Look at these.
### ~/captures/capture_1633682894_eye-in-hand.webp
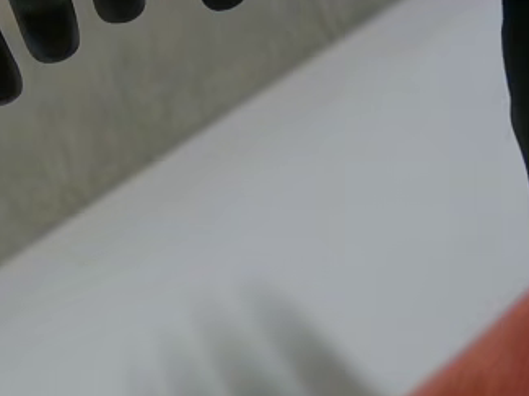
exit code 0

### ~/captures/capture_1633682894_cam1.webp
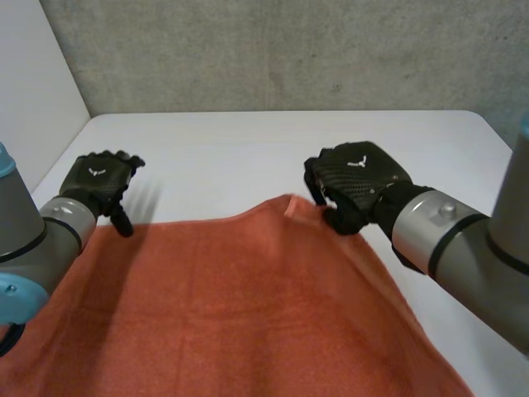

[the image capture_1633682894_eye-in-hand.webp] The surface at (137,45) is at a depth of 634 millimetres.
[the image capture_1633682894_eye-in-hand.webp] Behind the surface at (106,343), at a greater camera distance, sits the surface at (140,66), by 255 millimetres.
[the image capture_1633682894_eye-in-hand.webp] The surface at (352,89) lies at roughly 550 millimetres from the camera.
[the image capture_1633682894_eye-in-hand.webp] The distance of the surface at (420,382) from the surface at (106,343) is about 217 millimetres.
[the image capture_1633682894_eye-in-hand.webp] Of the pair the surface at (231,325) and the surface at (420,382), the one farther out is the surface at (231,325).
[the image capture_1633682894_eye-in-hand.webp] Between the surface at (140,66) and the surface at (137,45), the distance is 20 millimetres.
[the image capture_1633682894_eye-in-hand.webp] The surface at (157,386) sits 318 millimetres from the camera.
